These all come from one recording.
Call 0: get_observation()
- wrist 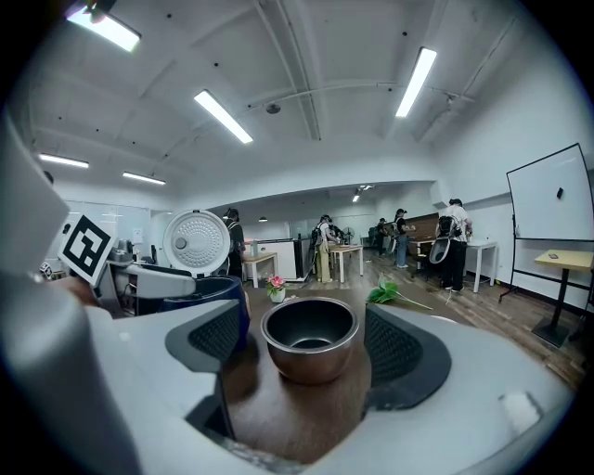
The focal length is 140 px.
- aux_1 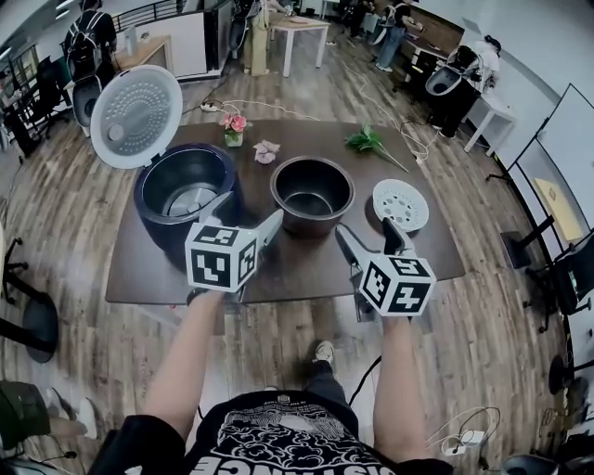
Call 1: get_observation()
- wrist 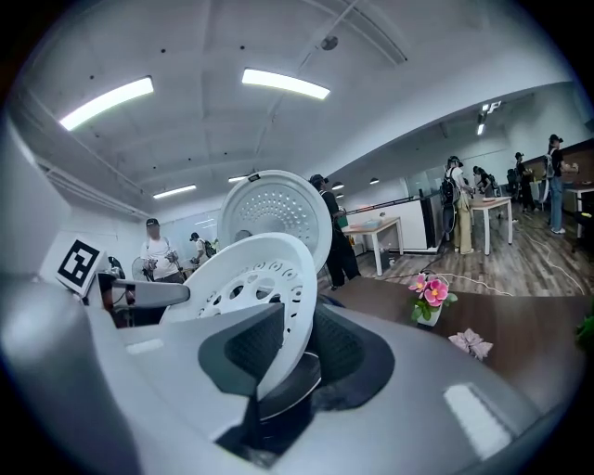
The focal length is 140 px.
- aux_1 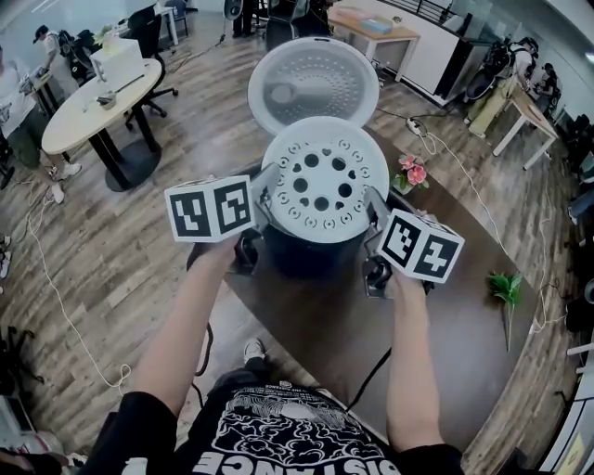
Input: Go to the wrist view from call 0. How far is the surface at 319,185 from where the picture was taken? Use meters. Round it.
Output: 3.0m
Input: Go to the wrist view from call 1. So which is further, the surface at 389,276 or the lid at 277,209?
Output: the surface at 389,276
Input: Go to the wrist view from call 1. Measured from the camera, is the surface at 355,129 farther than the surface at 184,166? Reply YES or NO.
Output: NO
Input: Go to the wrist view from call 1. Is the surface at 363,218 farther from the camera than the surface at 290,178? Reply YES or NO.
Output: YES
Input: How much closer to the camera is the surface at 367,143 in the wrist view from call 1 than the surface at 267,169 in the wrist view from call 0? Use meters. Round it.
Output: 1.0m
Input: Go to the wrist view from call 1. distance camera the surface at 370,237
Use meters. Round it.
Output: 2.9m
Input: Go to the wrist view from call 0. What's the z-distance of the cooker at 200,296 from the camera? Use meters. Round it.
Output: 0.3m
